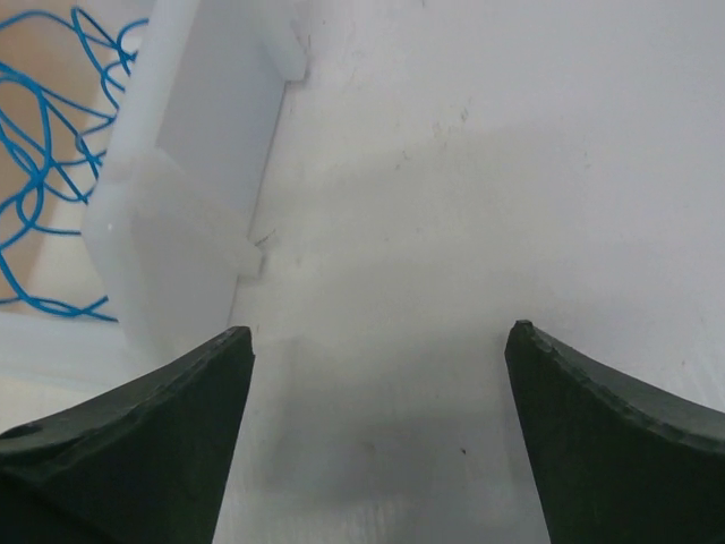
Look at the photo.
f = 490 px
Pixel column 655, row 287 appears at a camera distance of 6 inches.
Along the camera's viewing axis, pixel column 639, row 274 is 6 inches out.
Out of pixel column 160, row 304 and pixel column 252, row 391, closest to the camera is pixel column 160, row 304.
